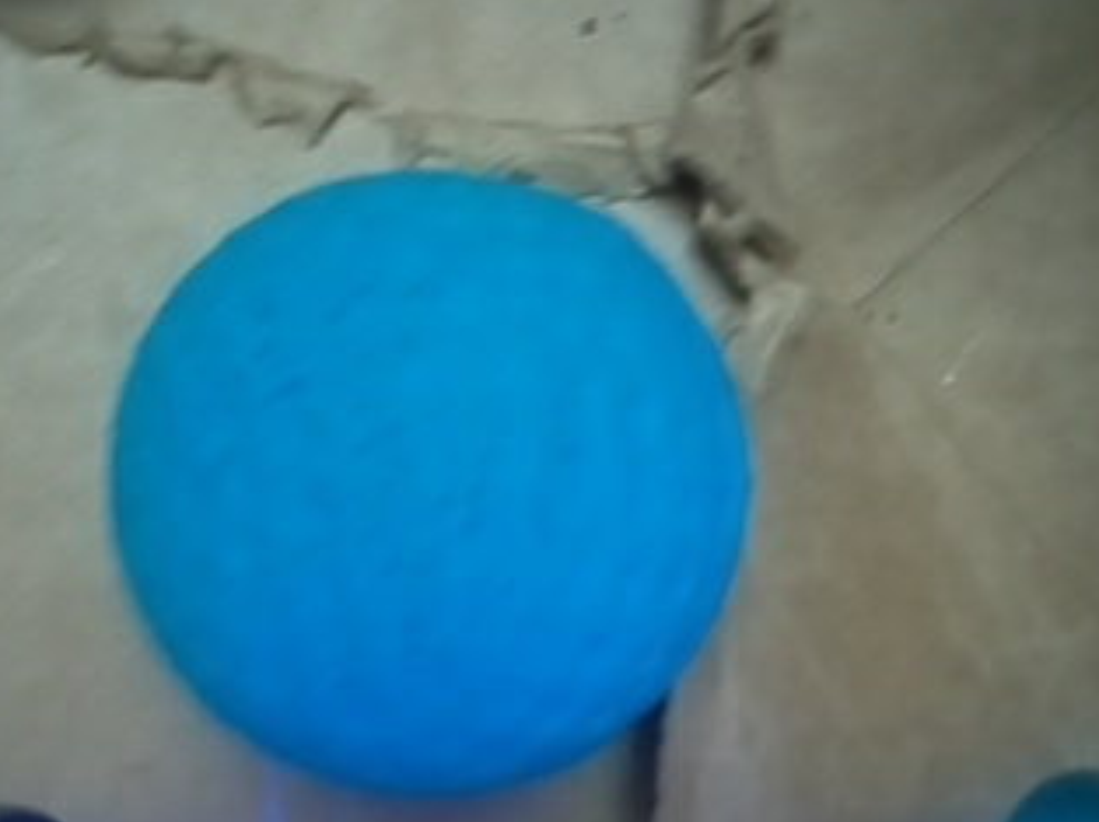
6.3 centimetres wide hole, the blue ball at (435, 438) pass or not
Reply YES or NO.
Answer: YES
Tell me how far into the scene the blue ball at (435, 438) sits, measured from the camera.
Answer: Approx. 5.8 centimetres
